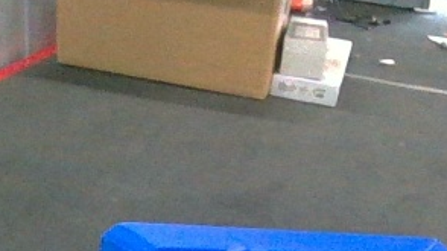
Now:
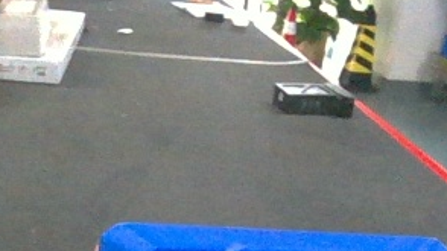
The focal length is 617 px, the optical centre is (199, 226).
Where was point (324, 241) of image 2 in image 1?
on the gripper
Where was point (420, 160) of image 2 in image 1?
out of view
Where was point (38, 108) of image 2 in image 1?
[319, 128]
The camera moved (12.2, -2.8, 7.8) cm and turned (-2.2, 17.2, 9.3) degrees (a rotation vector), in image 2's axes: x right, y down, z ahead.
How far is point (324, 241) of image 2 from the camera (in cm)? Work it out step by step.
Same point in image 1: it moves with the camera, so can't triangulate
Depth by eye: about 7.2 cm
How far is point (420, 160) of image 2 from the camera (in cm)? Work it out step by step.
Same point in image 1: out of view, so can't triangulate
Depth by eye: about 104.2 cm
